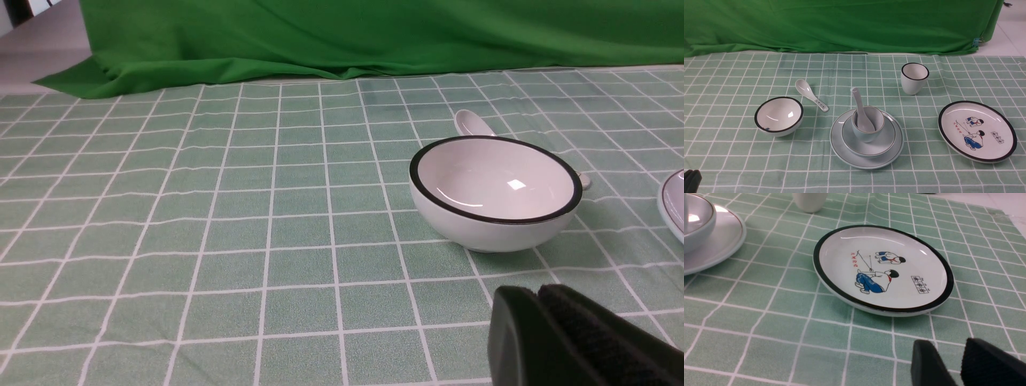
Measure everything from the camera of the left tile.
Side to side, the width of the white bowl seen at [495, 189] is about 11.1cm.
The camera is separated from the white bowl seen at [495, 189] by 36.3cm.
